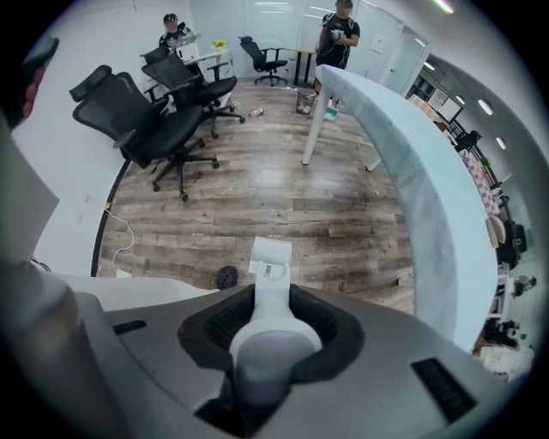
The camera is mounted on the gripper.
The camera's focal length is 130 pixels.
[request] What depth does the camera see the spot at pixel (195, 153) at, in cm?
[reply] Looks like 107.9 cm.
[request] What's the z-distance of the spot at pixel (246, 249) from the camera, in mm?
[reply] The camera is 818 mm from the spot at pixel (246, 249).
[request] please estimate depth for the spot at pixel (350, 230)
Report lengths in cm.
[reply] 87.9 cm from the camera.
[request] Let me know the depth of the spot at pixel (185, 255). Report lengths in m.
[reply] Roughly 0.788 m from the viewpoint.
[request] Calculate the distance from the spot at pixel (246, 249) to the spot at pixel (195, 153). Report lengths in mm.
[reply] Estimated: 1093 mm.
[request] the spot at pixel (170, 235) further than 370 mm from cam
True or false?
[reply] true
